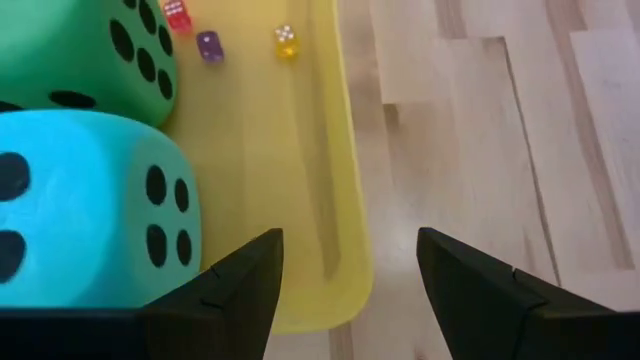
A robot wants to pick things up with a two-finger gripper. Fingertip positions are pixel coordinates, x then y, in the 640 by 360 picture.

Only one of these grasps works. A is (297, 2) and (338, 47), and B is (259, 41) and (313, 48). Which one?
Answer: B

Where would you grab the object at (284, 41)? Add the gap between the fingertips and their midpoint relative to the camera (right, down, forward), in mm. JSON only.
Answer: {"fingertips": [[239, 41], [334, 48]], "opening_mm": 62, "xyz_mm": [-24, -90, 209]}

